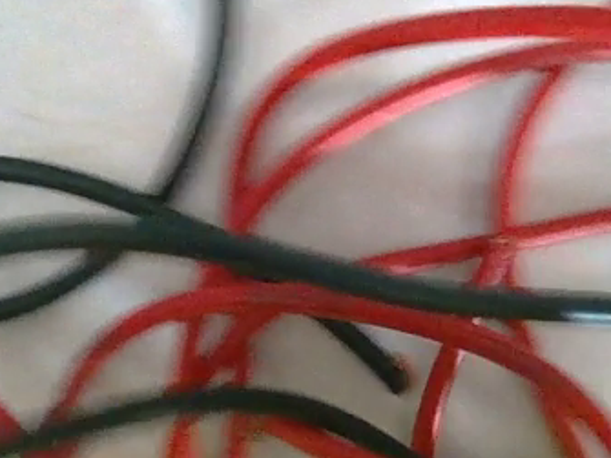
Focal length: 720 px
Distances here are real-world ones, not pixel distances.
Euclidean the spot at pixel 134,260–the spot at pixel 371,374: 3.5 cm.
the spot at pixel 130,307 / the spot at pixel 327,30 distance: 4.5 cm.
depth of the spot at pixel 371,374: 9.7 cm.
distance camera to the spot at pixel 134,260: 9.4 cm.
